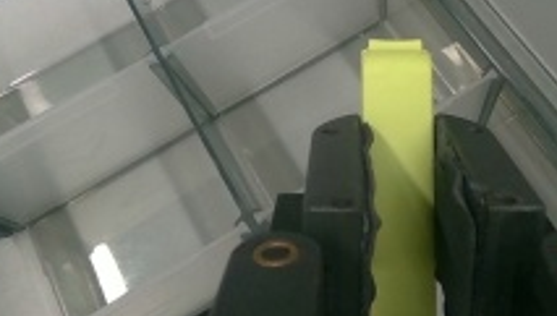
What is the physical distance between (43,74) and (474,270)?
6.42 inches

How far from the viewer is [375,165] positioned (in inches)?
3.46

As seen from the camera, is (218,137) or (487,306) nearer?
(487,306)

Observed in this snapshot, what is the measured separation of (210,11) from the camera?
189 mm

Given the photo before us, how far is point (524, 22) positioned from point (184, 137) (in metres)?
0.105

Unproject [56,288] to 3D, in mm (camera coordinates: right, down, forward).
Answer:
(-61, 36, 170)

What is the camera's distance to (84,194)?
177mm

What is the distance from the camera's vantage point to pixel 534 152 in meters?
0.151

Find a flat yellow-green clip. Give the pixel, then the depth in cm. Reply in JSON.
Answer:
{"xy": [396, 207], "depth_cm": 8.8}

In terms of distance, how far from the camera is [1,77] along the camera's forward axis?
0.187 m

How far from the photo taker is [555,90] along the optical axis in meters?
0.145

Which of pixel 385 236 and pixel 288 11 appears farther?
pixel 288 11

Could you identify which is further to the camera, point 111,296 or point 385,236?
point 111,296

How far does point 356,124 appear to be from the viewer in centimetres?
9.0

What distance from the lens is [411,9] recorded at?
16.6cm

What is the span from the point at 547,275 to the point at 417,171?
0.094 feet

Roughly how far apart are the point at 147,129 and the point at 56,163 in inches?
0.96

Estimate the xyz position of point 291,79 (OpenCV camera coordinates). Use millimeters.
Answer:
(5, -24, 175)

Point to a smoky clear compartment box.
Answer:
(118, 61)
